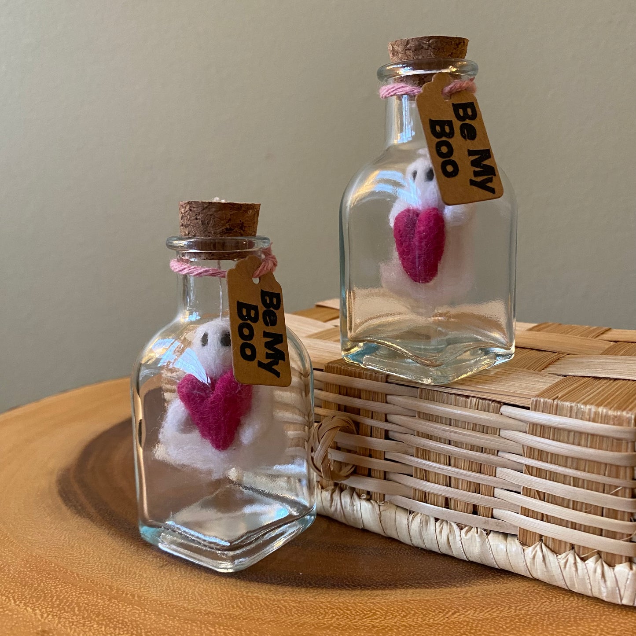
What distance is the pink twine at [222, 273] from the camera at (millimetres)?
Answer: It's roughly 273 millimetres from the lens.
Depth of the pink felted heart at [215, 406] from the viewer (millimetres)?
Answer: That's 268 millimetres.
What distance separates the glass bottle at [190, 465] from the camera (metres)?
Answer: It's 0.276 metres away.
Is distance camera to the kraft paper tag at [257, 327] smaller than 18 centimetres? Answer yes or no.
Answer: No
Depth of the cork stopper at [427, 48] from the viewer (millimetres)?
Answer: Depth: 273 millimetres.
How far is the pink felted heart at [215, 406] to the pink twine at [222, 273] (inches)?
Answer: Just about 1.5 inches.
